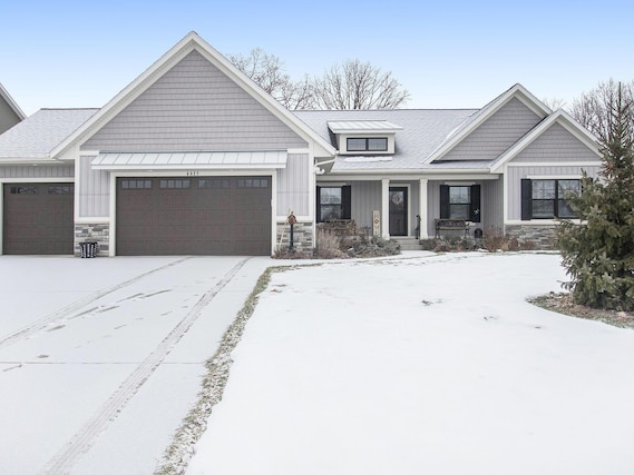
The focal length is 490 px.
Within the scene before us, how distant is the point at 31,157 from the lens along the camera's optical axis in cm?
1435

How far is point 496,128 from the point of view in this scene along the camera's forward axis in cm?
1766

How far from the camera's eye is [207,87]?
1375 centimetres

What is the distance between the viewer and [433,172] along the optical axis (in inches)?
664

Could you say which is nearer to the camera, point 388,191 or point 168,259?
point 168,259

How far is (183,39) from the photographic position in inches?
527

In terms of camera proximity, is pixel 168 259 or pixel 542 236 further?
pixel 542 236

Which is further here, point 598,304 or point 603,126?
point 603,126

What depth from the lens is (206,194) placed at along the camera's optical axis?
1386 cm

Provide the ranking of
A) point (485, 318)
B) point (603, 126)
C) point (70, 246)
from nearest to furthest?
point (485, 318) < point (70, 246) < point (603, 126)

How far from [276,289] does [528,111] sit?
1374 centimetres

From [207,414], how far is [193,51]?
12.6 meters

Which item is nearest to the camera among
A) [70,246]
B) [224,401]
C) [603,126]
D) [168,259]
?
[224,401]

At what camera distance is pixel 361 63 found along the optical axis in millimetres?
35616

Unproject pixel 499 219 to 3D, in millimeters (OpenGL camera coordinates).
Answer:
(6234, 611, -16921)

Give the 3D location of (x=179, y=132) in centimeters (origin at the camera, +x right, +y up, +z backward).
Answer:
(-391, 299, -1383)

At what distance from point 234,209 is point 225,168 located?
4.31 feet

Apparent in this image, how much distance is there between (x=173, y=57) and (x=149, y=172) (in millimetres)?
3291

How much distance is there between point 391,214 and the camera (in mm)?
18440

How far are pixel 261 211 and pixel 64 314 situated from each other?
316 inches

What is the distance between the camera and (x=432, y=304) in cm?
682

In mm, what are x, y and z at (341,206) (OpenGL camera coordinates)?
(890, 1145, -17958)

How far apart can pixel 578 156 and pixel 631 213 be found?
11.3 metres
